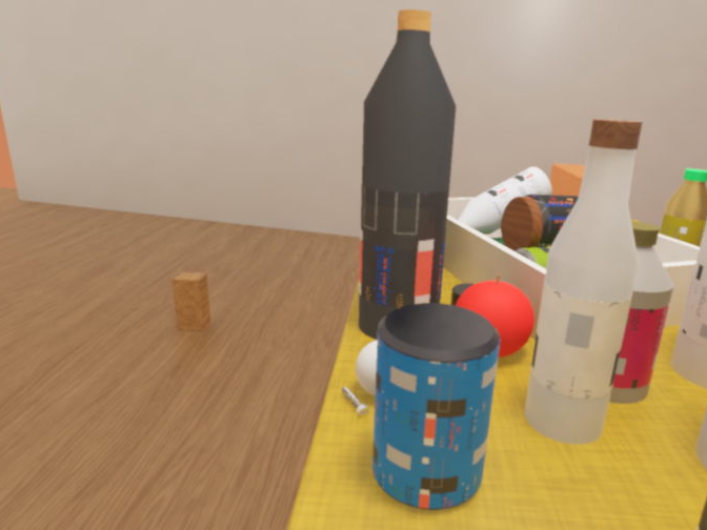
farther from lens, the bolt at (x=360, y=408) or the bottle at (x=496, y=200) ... the bottle
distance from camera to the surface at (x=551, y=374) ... 35.6 centimetres
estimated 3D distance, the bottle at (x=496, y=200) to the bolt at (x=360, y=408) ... 45.1 centimetres
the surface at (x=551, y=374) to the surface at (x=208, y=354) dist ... 204.7 centimetres
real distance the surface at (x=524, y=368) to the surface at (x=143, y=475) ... 143.3 centimetres
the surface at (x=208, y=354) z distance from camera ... 222.9 centimetres
